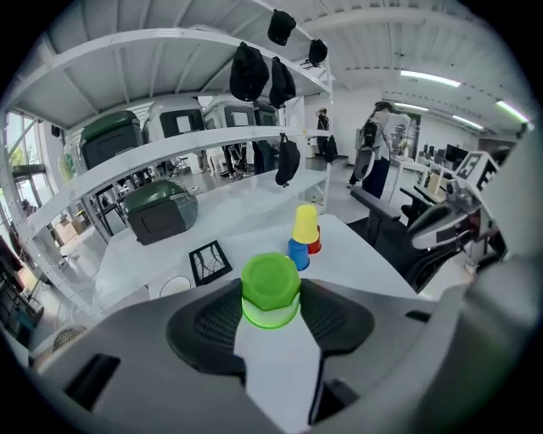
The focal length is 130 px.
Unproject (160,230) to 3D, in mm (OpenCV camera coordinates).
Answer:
(-493, 64, 468)

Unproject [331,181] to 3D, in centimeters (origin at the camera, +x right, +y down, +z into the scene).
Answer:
(144.9, -84.3, 284.7)

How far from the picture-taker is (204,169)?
13.025 feet

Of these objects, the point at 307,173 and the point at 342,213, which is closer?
the point at 307,173

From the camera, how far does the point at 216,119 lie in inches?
21.65

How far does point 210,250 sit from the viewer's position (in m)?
0.41

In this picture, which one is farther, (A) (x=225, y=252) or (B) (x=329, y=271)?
(A) (x=225, y=252)

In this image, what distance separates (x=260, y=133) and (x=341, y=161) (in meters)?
4.36

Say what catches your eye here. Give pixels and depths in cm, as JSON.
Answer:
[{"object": "green cup", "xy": [271, 292], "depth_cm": 8.5}]

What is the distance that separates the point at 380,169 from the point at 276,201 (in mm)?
1797

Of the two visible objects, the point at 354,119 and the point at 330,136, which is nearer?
the point at 330,136

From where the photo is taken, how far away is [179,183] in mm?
533

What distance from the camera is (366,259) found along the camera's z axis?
31.8 centimetres

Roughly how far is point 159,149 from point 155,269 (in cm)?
41.5

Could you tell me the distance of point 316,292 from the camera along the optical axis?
72 mm

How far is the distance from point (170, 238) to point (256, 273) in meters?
0.60

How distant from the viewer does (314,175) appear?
3.956 ft

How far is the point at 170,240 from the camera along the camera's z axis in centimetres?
48.5
